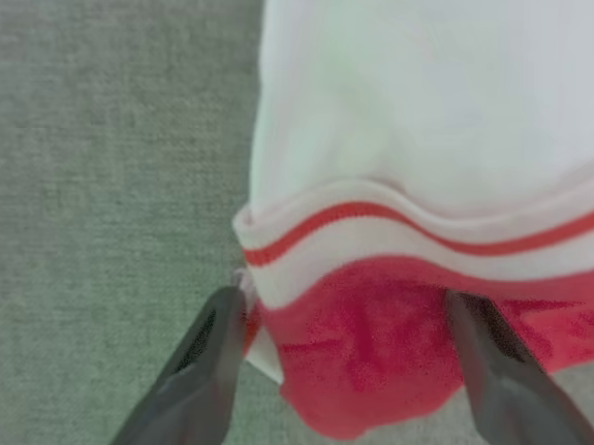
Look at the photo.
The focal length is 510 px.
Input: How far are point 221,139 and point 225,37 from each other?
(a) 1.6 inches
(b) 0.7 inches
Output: b
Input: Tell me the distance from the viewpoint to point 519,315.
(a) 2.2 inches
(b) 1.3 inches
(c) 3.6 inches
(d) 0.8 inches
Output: c
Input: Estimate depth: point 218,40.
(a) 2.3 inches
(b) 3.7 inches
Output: b
